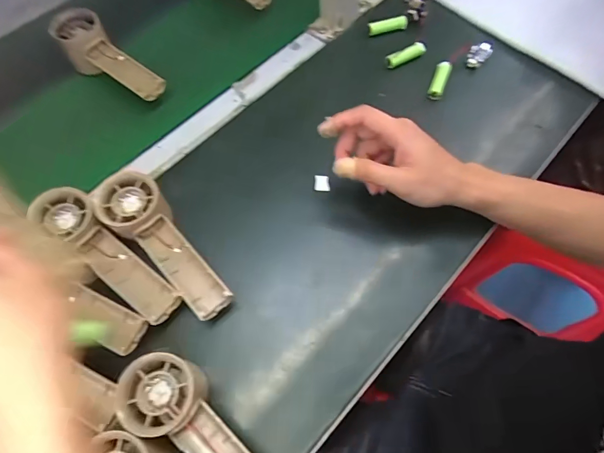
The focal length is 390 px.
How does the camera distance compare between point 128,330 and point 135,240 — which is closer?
point 128,330

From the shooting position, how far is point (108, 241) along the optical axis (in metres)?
0.361

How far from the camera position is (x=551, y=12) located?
0.542 m

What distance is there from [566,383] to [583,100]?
0.333 meters

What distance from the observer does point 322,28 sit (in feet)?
1.695

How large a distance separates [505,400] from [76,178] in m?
0.678

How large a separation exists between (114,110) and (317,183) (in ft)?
1.125

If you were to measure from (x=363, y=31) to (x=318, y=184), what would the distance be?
24.8 cm

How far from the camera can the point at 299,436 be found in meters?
0.324

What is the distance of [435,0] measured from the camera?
20.44 inches

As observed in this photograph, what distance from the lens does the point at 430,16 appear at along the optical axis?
507 millimetres

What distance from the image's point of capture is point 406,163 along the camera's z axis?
13.37 inches

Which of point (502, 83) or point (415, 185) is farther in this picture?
point (502, 83)

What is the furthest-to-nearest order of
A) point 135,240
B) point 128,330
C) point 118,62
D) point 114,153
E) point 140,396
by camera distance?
point 114,153 > point 118,62 > point 135,240 > point 128,330 > point 140,396

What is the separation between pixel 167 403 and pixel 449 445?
30.3 centimetres

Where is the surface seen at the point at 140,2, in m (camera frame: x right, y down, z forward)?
(-0.251, -0.347, 0.598)

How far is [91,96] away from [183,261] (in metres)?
0.331

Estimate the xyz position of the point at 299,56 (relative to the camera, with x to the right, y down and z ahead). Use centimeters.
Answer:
(-0.4, -22.5, 51.0)

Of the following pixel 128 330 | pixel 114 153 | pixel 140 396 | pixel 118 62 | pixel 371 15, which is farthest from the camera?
pixel 114 153

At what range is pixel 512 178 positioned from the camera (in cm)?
37.6

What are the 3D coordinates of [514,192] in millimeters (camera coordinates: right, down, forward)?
(198, -31, 358)

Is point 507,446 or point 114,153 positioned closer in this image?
point 507,446

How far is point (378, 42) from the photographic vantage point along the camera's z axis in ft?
1.676
